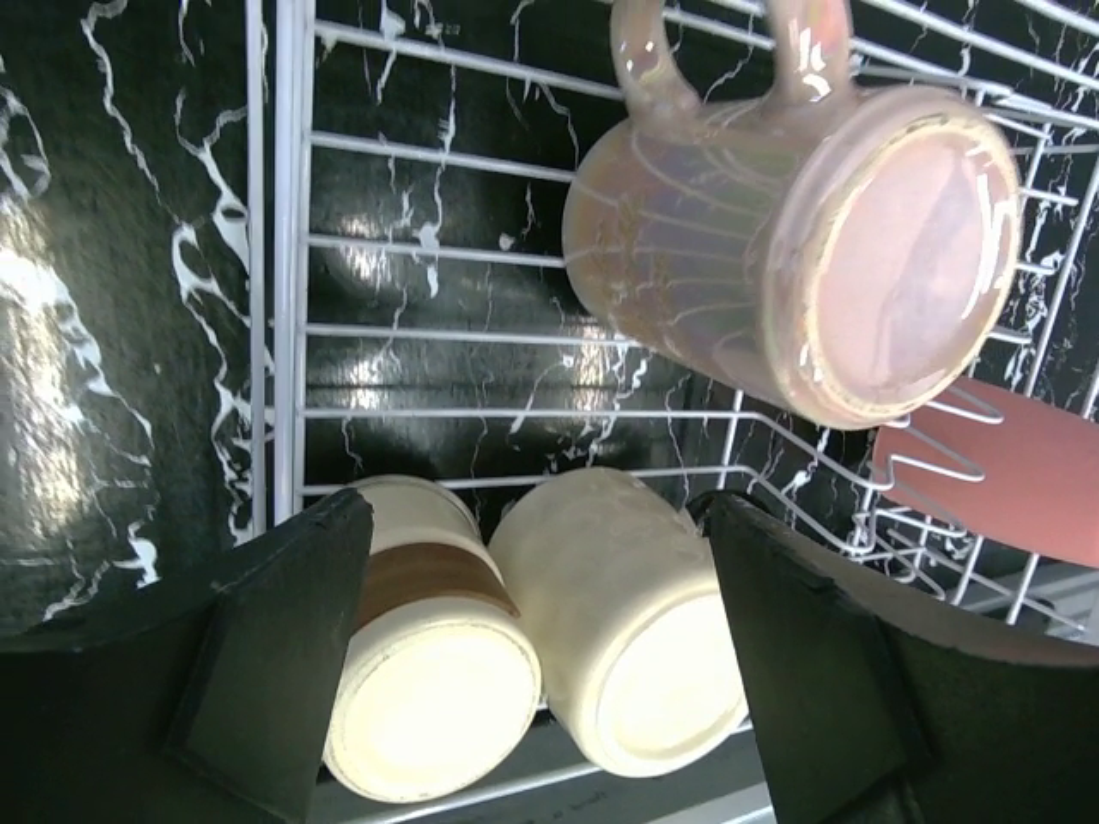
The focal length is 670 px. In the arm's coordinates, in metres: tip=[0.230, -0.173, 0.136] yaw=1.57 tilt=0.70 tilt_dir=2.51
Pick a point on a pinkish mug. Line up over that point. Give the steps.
Pinkish mug: at (807, 241)
Spot straight below the gripper: (399, 374)
Gap right in the picture ≈ 0.058 m
Gap up in the picture ≈ 0.057 m
Picture right, in the arm's axes = (cos(yaw), sin(yaw)) = (cos(1.57), sin(1.57)) = (0.001, 1.000)
Picture up, in the arm's axes = (-sin(yaw), cos(yaw)) = (-1.000, 0.001)
Move = gap right × picture right + gap up × picture up = 0.058 × (0.001, 1.000) + 0.057 × (-1.000, 0.001) = (-0.057, 0.058) m
New position = tip + move = (0.230, -0.173) + (-0.057, 0.058) = (0.173, -0.115) m
Distance to move = √((-0.057)² + 0.058²) = 0.081 m
Lined up before the move (within 0.02 m)? 0.081 ≥ 0.02, so no
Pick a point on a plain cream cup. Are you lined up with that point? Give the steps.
Plain cream cup: at (608, 570)
Spot straight below the gripper: (399, 374)
Gap right in the picture ≈ 0.044 m
Gap up in the picture ≈ -0.050 m
Picture right, in the arm's axes = (cos(yaw), sin(yaw)) = (cos(1.57), sin(1.57)) = (0.001, 1.000)
Picture up, in the arm's axes = (-sin(yaw), cos(yaw)) = (-1.000, 0.001)
Move = gap right × picture right + gap up × picture up = 0.044 × (0.001, 1.000) + (-0.050) × (-1.000, 0.001) = (0.050, 0.044) m
New position = tip + move = (0.230, -0.173) + (0.050, 0.044) = (0.280, -0.129) m
Distance to move = √(0.050² + 0.044²) = 0.067 m
Lined up (within 0.02 m)? 0.067 ≥ 0.02, so no
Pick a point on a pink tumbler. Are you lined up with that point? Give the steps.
Pink tumbler: at (1036, 505)
Spot straight below the gripper: (399, 374)
Gap right in the picture ≈ 0.250 m
Gap up in the picture ≈ -0.059 m
Picture right, in the arm's axes = (cos(yaw), sin(yaw)) = (cos(1.57), sin(1.57)) = (0.001, 1.000)
Picture up, in the arm's axes = (-sin(yaw), cos(yaw)) = (-1.000, 0.001)
Move = gap right × picture right + gap up × picture up = 0.250 × (0.001, 1.000) + (-0.059) × (-1.000, 0.001) = (0.059, 0.250) m
New position = tip + move = (0.230, -0.173) + (0.059, 0.250) = (0.289, 0.077) m
Distance to move = √(0.059² + 0.250²) = 0.257 m
Lined up (within 0.02 m)? 0.257 ≥ 0.02, so no
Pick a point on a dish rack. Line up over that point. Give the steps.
Dish rack: at (929, 553)
Spot straight below the gripper: (399, 374)
Gap right in the picture ≈ 0.317 m
Gap up in the picture ≈ -0.141 m
Picture right, in the arm's axes = (cos(yaw), sin(yaw)) = (cos(1.57), sin(1.57)) = (0.001, 1.000)
Picture up, in the arm's axes = (-sin(yaw), cos(yaw)) = (-1.000, 0.001)
Move = gap right × picture right + gap up × picture up = 0.317 × (0.001, 1.000) + (-0.141) × (-1.000, 0.001) = (0.141, 0.317) m
New position = tip + move = (0.230, -0.173) + (0.141, 0.317) = (0.371, 0.144) m
Distance to move = √(0.141² + 0.317²) = 0.347 m
Lined up before the move (within 0.02 m)? 0.347 ≥ 0.02, so no
